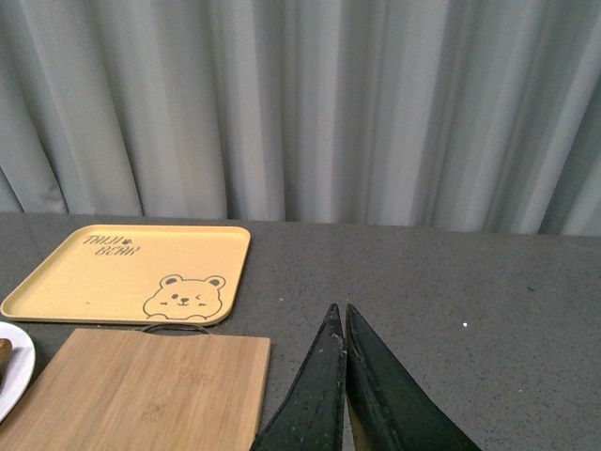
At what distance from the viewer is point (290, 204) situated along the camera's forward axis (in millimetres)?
722

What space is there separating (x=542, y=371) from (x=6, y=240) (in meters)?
0.827

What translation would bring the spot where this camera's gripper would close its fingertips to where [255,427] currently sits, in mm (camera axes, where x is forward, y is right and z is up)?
(238, -49, -158)

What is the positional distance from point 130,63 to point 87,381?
45.4 cm

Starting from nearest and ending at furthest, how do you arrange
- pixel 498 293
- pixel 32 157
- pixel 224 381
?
1. pixel 224 381
2. pixel 498 293
3. pixel 32 157

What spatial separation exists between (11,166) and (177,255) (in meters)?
0.353

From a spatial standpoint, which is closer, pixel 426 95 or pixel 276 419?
pixel 276 419

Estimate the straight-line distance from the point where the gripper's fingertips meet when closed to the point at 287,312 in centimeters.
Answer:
40.1

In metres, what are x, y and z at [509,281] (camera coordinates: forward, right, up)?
(0.545, 0.306, -0.075)

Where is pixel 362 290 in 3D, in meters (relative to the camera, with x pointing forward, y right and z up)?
(0.528, 0.087, -0.086)

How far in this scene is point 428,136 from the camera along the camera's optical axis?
60.5 centimetres

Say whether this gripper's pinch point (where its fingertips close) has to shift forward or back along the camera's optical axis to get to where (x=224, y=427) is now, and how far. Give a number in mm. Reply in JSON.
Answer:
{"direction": "forward", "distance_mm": 233}

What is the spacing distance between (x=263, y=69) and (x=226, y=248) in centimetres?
28.5

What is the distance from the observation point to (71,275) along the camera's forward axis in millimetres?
558

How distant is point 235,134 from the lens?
0.635m

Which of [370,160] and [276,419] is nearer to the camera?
[276,419]

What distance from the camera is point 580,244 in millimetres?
628

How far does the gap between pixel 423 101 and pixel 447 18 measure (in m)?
0.113

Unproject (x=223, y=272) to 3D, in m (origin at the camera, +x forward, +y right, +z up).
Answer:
(0.558, -0.116, -0.064)

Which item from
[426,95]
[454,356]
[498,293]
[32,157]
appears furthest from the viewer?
[32,157]

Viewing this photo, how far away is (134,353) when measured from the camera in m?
0.417

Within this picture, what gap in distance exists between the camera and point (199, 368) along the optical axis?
0.396 m

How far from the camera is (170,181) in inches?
26.33

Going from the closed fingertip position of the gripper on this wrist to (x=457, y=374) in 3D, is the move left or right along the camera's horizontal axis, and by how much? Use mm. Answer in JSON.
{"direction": "right", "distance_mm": 164}

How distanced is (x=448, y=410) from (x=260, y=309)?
0.813 ft

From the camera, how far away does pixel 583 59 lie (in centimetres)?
51.7
